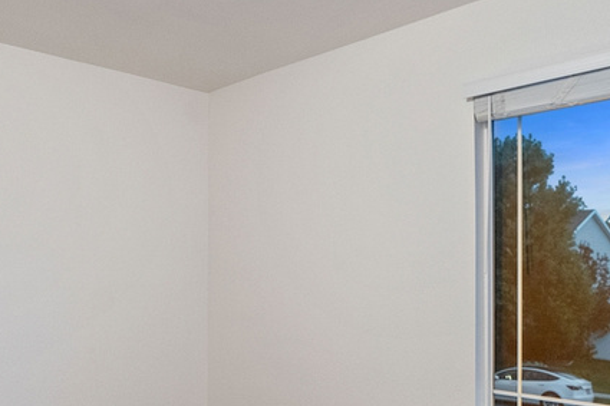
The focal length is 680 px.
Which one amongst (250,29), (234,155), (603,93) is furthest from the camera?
(234,155)

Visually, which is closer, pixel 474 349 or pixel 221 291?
pixel 474 349

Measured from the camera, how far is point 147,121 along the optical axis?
4.46m

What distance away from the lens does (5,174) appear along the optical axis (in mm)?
3709

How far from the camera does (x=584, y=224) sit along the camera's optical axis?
3.14 m

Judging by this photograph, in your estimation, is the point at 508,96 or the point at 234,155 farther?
the point at 234,155

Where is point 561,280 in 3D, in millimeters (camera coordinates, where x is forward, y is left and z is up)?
(3161, -1134, -358)

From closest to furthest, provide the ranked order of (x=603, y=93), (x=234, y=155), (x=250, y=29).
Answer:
(x=603, y=93) < (x=250, y=29) < (x=234, y=155)

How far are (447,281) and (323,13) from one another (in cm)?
144

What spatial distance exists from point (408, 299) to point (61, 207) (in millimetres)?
2072

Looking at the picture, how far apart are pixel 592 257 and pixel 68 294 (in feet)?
9.20

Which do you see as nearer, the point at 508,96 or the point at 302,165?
the point at 508,96

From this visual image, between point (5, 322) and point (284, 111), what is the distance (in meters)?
2.06

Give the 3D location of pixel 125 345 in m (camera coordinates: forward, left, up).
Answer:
(4.20, 1.15, -0.91)

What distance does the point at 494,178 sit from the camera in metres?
3.35

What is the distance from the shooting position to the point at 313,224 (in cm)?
405

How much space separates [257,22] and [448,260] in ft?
5.00

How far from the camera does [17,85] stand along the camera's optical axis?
382 cm

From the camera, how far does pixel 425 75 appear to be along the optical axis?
355 cm

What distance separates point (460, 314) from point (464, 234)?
0.38m

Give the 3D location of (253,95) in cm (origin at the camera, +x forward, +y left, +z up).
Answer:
(450, 35, 69)

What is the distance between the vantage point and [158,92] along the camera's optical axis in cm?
454

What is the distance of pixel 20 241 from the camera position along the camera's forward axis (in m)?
3.74
